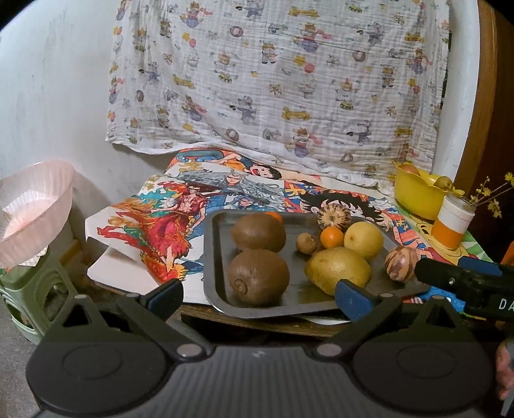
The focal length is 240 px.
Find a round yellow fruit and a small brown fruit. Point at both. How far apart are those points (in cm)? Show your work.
Round yellow fruit: at (363, 240), depth ≈ 29.1 cm
Small brown fruit: at (305, 242), depth ≈ 30.6 cm
Difference across the image ≈ 7.5 cm
Depth difference = 30.6 - 29.1 = 1.5 cm
Straight-line distance = sqrt(difference across the image^2 + depth difference^2) = sqrt(7.5^2 + 1.5^2) = 7.6 cm
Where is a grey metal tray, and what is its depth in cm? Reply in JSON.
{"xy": [212, 257], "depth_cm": 25.4}
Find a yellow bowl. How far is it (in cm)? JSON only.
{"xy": [417, 195], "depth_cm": 47.2}
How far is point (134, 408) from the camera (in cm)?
3.4
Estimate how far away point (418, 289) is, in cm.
25.2
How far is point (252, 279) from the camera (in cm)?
20.5
